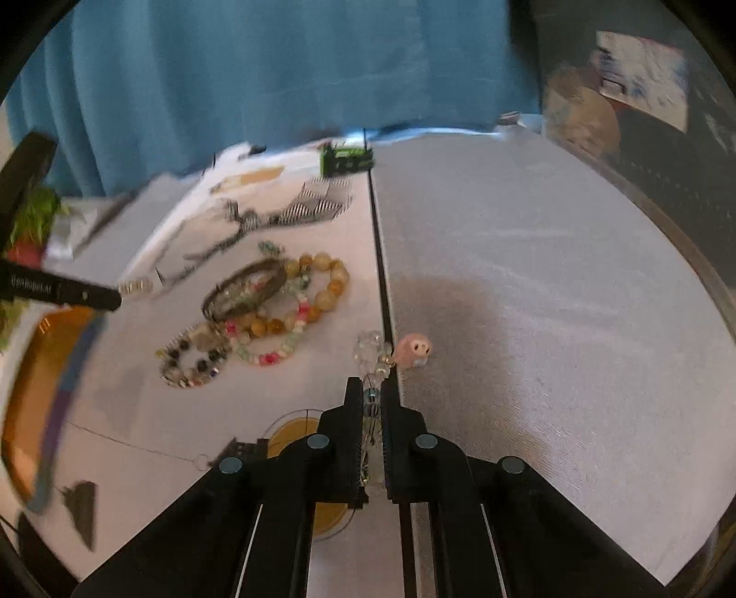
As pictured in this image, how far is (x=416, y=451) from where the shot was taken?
6.7 cm

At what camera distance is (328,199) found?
0.279 meters

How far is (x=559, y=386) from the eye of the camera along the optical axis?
4.85 inches

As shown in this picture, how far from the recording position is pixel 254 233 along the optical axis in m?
0.253

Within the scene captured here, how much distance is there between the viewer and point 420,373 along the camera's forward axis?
0.141 m

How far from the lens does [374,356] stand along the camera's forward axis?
0.151 meters

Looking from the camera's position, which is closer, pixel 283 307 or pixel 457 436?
pixel 457 436

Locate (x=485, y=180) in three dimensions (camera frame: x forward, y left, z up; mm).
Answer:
(282, -134, 150)

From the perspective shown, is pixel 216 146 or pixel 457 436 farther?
pixel 216 146

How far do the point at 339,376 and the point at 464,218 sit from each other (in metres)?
0.175

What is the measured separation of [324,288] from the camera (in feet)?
0.621

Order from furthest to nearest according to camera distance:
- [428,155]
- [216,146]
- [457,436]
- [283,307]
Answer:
[216,146], [428,155], [283,307], [457,436]

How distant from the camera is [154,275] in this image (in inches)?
9.30

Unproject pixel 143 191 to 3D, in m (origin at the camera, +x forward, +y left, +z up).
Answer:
(0.487, 0.559, 0.296)

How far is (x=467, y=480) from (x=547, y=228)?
240 millimetres

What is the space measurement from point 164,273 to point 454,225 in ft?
0.932

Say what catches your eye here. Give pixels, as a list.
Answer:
- crystal bracelet (375, 357)

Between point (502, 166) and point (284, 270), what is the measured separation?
0.315 metres
